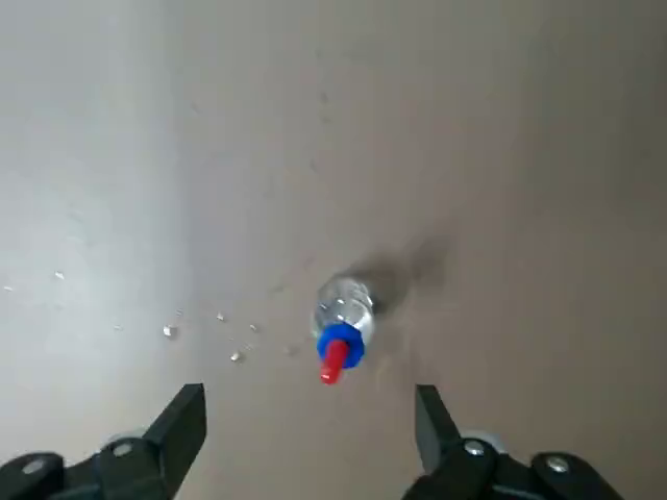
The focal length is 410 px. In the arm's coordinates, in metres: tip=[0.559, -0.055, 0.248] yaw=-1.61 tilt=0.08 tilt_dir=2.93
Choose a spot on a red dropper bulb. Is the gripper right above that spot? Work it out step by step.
Red dropper bulb: at (337, 349)
Spot straight below the gripper: (330, 258)
Error right in the picture ≈ 0.008 m
Error up in the picture ≈ -0.043 m
Picture right, in the arm's axes = (cos(yaw), sin(yaw)) = (cos(-1.61), sin(-1.61)) = (-0.039, -0.999)
Picture up, in the arm's axes = (-sin(yaw), cos(yaw)) = (0.999, -0.039)
Move = error right × picture right + error up × picture up = 0.008 × (-0.039, -0.999) + (-0.043) × (0.999, -0.039) = (-0.043, -0.006) m
Target = tip + move = (0.559, -0.055) + (-0.043, -0.006) = (0.516, -0.061) m
Distance to move = √((-0.043)² + (-0.006)²) = 0.043 m
Lined up (within 0.02 m)? 0.043 ≥ 0.02, so no
